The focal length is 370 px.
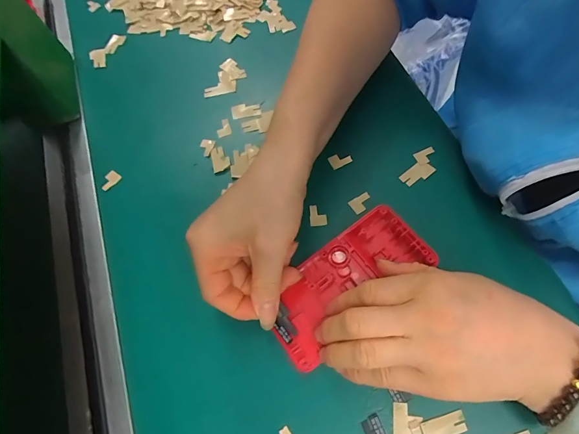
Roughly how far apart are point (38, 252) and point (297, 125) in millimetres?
332

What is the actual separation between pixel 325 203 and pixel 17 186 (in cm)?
31.7

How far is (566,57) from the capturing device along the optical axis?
0.206m

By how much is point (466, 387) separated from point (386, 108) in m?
0.226

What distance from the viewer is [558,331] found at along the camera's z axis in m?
0.188

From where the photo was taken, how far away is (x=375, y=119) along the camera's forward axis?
316mm

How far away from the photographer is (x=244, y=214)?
0.744ft

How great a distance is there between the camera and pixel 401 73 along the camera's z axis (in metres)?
0.324

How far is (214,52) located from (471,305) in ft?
1.154

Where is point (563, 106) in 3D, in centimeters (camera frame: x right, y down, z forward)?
(16.9, -6.8, 21.6)

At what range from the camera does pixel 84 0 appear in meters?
0.450

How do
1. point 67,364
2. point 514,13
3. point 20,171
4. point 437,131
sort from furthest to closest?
1. point 20,171
2. point 437,131
3. point 67,364
4. point 514,13

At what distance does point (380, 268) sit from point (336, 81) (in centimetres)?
14.6

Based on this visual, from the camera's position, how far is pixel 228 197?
0.769 ft

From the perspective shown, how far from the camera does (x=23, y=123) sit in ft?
1.197

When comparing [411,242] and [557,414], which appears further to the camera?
[411,242]

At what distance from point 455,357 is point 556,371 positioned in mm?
51

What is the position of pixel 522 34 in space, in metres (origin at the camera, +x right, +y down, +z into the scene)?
(0.146, -0.114, 0.221)

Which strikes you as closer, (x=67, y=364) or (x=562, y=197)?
(x=562, y=197)

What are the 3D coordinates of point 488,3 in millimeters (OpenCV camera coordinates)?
(129, -137, 229)

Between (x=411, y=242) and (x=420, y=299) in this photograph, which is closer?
(x=420, y=299)

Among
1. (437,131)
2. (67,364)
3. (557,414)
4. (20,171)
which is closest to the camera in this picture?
(557,414)

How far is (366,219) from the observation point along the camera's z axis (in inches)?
11.01
